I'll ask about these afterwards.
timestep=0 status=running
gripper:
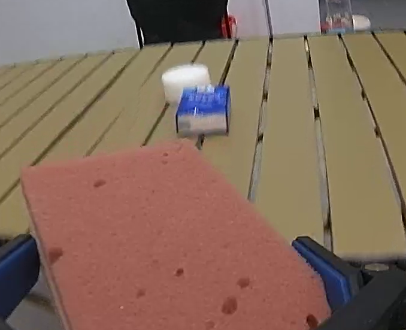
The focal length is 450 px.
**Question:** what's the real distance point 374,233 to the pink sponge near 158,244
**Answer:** Point 374,233 and the pink sponge near 158,244 are 22.7 centimeters apart.

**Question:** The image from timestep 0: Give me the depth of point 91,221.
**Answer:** By my estimate, point 91,221 is 12.5 centimeters from the camera.

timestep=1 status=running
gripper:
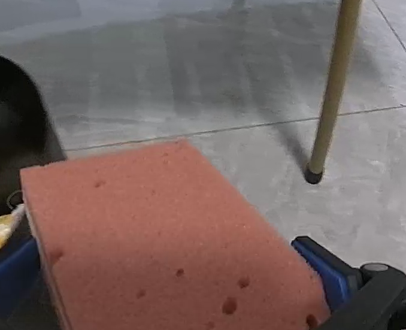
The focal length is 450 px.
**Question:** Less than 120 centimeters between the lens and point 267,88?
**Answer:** Yep.

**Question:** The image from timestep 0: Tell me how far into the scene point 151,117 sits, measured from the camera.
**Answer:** Seen from the camera, point 151,117 lies at a depth of 53.2 centimeters.

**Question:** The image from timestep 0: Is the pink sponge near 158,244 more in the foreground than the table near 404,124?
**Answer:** Yep.

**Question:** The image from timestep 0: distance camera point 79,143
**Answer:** Measured from the camera, point 79,143 is 49.7 centimeters away.

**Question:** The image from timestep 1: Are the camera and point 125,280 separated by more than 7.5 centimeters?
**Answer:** Yep.

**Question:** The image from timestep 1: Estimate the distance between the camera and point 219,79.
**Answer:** The distance from the camera to point 219,79 comes out to 65.8 centimeters.

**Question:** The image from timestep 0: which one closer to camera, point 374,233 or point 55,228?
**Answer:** Point 374,233 and point 55,228 differ in depth, and the closer of them is point 55,228.

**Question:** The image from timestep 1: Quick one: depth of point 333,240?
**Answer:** The depth at point 333,240 is 51.0 centimeters.

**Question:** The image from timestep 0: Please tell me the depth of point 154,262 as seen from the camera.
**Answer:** The distance from the camera to point 154,262 comes out to 11.4 centimeters.

